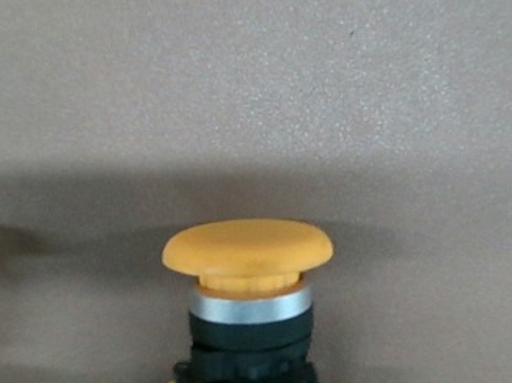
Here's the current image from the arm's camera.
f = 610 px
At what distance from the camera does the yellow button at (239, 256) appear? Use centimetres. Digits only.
13.8
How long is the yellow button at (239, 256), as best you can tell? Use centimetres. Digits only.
4.0
